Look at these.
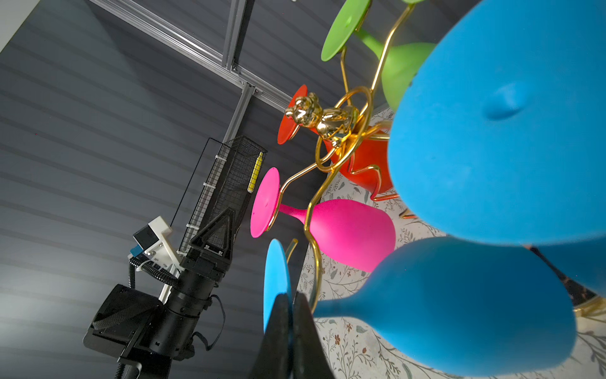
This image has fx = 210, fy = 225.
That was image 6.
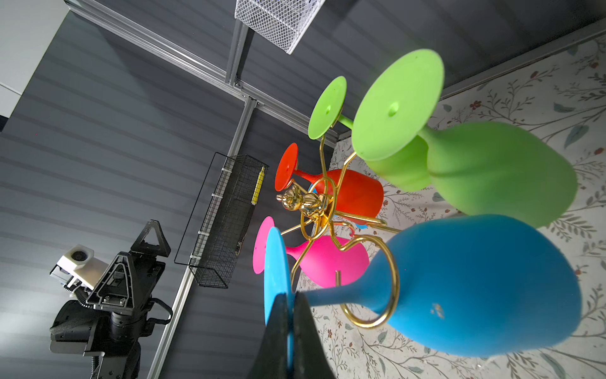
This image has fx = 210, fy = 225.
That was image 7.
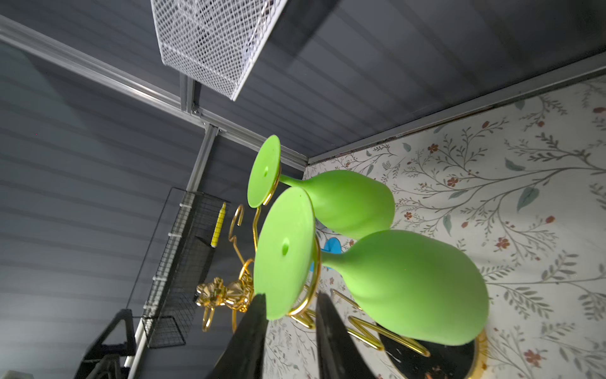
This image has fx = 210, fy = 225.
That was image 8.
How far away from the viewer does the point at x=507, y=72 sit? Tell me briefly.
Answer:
Around 32.0 centimeters.
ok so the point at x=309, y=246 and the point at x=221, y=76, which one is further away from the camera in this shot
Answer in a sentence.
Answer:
My answer is the point at x=221, y=76.
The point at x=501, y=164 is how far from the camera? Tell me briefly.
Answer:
Roughly 29.9 centimeters from the viewpoint.
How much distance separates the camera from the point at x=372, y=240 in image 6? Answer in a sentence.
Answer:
The depth is 25.9 centimeters.
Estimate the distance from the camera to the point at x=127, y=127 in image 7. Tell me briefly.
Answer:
66.0 centimeters, roughly.
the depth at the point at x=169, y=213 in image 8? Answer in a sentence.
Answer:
I'd say 67.9 centimeters.
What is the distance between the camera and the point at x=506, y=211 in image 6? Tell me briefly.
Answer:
Depth: 4.9 centimeters.
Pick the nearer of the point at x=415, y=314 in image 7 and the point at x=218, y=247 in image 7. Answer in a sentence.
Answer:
That would be the point at x=415, y=314 in image 7.
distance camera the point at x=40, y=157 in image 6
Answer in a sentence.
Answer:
The depth is 52.9 centimeters.
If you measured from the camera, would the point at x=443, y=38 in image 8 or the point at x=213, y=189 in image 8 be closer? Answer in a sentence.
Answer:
The point at x=443, y=38 in image 8 is closest.
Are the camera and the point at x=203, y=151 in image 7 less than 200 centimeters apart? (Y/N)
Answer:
Y.
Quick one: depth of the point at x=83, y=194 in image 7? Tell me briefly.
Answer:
Estimated at 61.4 centimeters.
